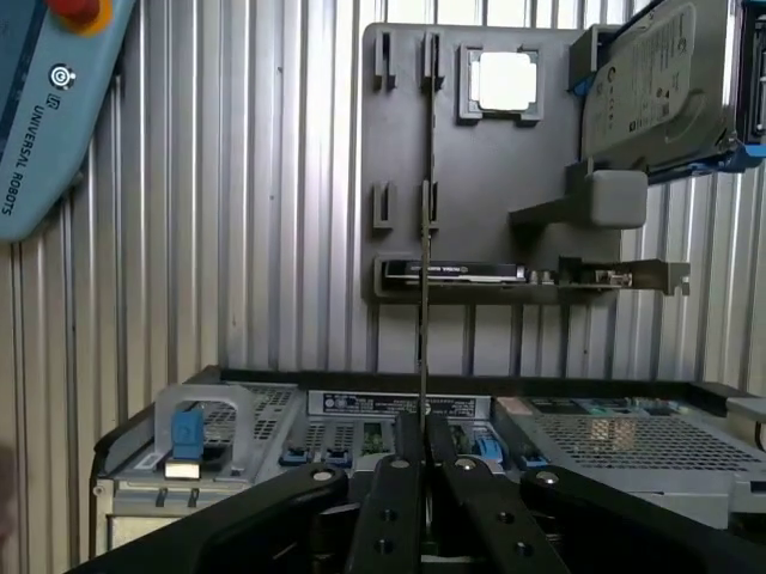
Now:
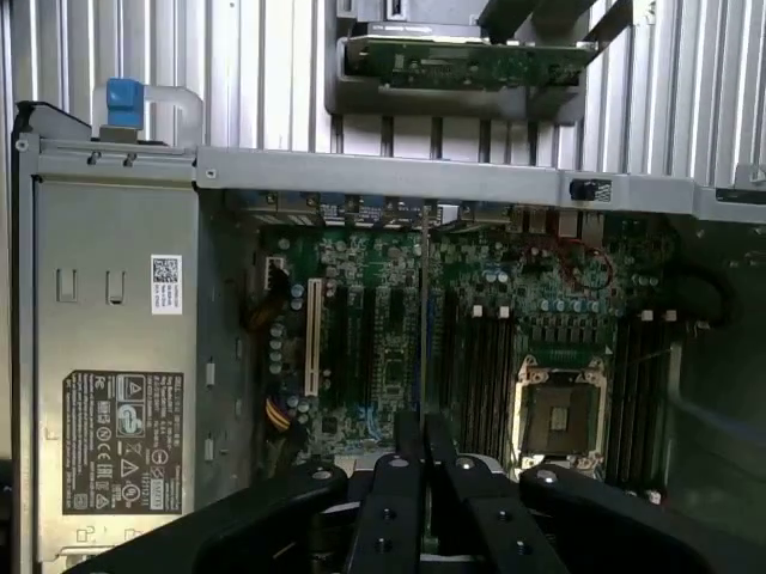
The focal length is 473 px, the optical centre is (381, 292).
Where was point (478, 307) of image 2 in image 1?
hidden
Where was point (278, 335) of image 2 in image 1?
hidden
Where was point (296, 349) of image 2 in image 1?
hidden
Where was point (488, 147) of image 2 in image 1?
[520, 328]
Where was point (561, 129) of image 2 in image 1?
[593, 310]
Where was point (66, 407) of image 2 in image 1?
out of view
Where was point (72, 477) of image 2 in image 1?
out of view
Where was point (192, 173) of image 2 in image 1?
hidden
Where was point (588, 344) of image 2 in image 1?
hidden
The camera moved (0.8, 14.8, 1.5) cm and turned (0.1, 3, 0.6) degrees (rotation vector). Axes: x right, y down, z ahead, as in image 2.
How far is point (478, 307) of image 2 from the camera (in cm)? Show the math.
Match in image 1: hidden, so can't triangulate
Depth: about 34.8 cm
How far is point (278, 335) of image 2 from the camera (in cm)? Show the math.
Match in image 1: hidden, so can't triangulate
Depth: about 34.8 cm
